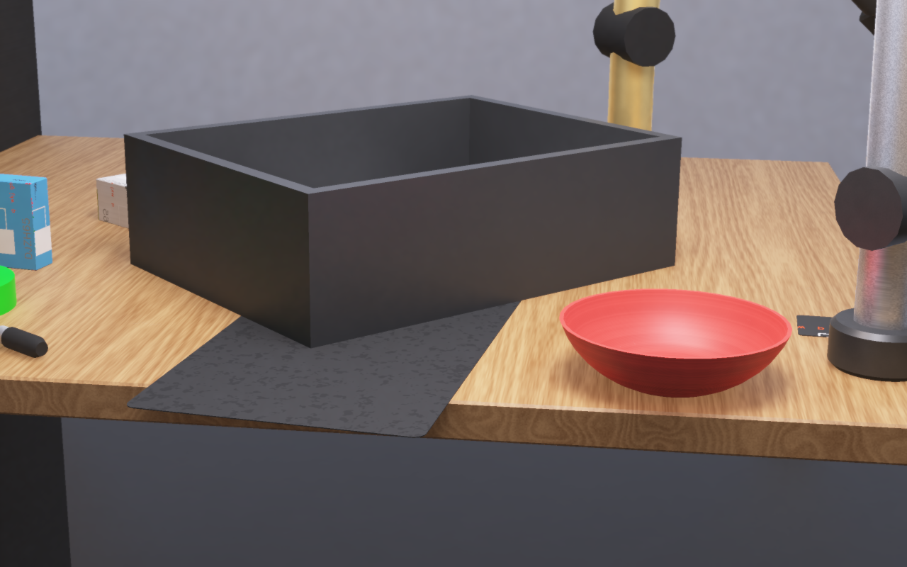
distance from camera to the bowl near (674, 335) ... 110 cm
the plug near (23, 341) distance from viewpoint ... 108 cm
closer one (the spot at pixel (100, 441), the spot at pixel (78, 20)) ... The spot at pixel (100, 441)
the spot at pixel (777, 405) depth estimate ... 100 cm
